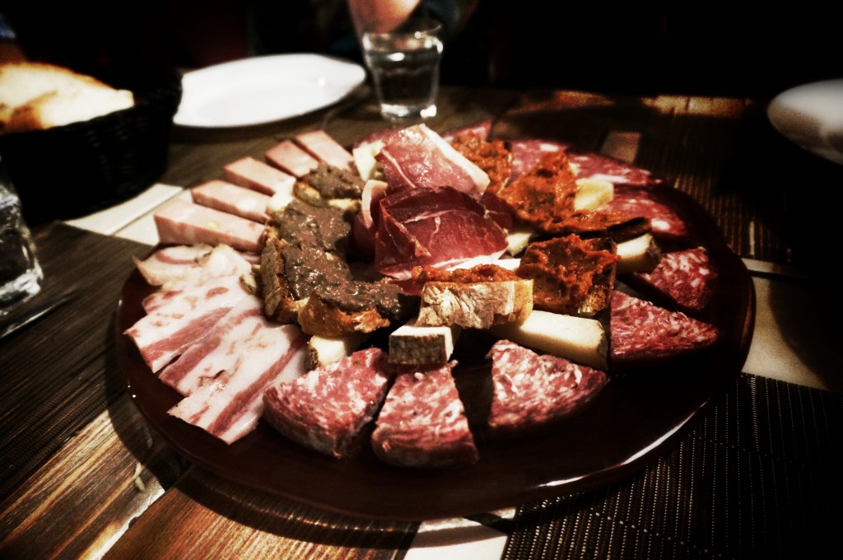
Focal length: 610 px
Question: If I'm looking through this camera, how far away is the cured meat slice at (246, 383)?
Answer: 29.7 centimeters.

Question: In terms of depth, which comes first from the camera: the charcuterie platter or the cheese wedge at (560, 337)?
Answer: The charcuterie platter.

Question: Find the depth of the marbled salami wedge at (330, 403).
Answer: 27.2 centimeters.

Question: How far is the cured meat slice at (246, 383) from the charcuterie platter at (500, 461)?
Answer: 12.9 centimeters.

